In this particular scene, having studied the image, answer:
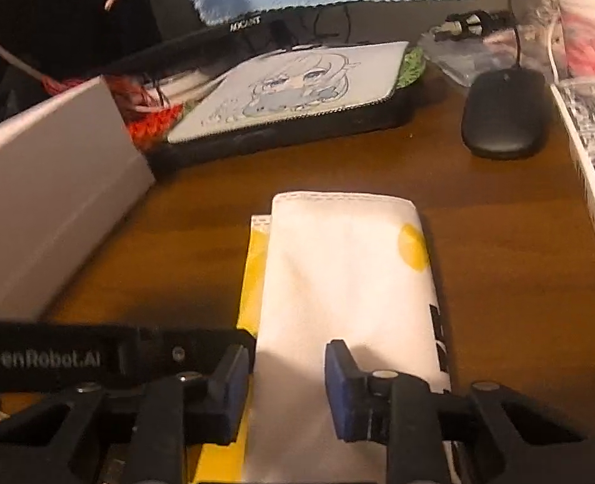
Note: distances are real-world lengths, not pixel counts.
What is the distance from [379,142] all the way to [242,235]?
0.132 metres

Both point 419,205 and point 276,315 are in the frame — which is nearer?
point 276,315

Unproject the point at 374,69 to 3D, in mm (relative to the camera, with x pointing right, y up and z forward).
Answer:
(70, 156, 395)

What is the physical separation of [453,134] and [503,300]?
0.177m

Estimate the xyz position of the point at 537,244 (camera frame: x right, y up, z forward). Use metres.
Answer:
(0.115, -0.001, 0.202)

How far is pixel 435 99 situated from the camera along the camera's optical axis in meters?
0.387

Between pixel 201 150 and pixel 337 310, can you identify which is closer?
pixel 337 310

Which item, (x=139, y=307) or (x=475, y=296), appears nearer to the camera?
(x=475, y=296)

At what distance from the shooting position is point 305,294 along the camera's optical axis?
0.177 m

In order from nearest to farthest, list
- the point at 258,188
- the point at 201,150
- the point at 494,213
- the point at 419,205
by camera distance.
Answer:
the point at 494,213
the point at 419,205
the point at 258,188
the point at 201,150

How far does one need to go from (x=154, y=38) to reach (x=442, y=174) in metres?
0.453

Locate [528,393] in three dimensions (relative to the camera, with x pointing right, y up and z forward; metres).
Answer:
(0.081, -0.053, 0.143)

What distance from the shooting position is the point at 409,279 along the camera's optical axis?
17.4 centimetres

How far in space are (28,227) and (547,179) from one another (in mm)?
338

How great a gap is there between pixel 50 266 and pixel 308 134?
228mm

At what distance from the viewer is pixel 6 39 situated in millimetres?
517

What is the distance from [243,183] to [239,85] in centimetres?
17.2

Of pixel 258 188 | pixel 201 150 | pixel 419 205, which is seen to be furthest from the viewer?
pixel 201 150

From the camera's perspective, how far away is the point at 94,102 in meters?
0.359

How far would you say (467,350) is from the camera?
16.9cm

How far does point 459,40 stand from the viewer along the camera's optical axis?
1.414 ft

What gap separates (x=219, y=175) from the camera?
1.282ft

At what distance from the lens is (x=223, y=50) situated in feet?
1.883
